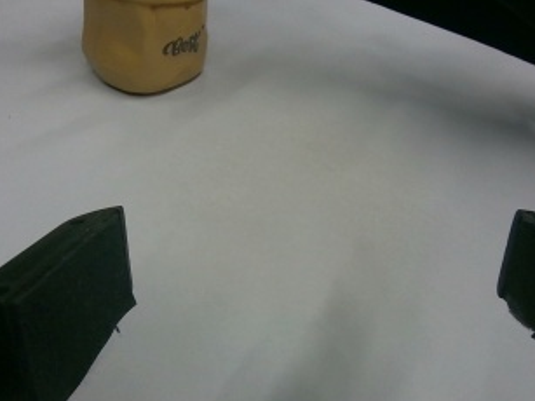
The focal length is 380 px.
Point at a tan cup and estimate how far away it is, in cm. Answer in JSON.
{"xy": [143, 37], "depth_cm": 23.0}
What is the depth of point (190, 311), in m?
0.159
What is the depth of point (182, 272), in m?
0.171
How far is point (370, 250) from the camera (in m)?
0.202
